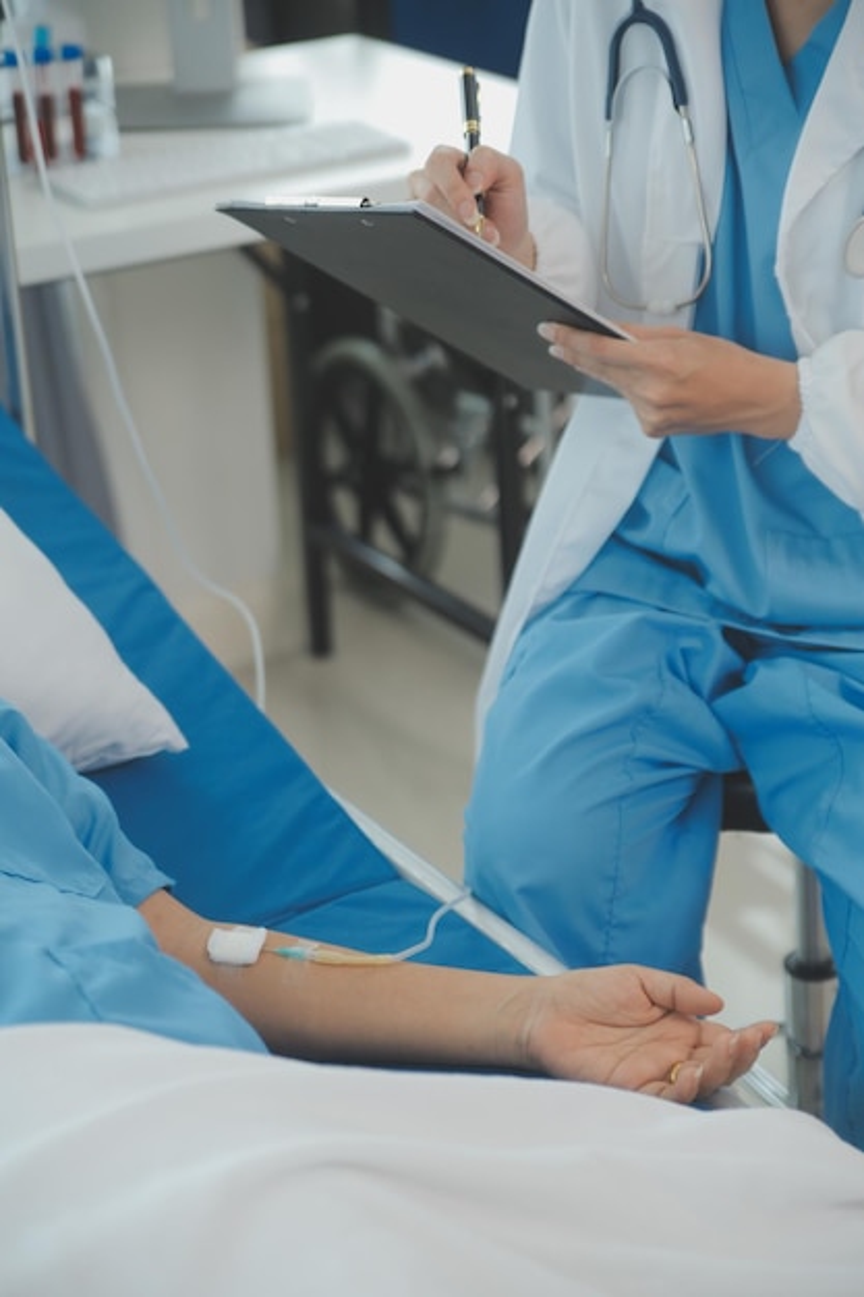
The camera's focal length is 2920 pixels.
Prompt: distance from camera to the clipboard at pixel <429, 280>? Answer in a sentence.
Response: The depth is 1.9 meters.

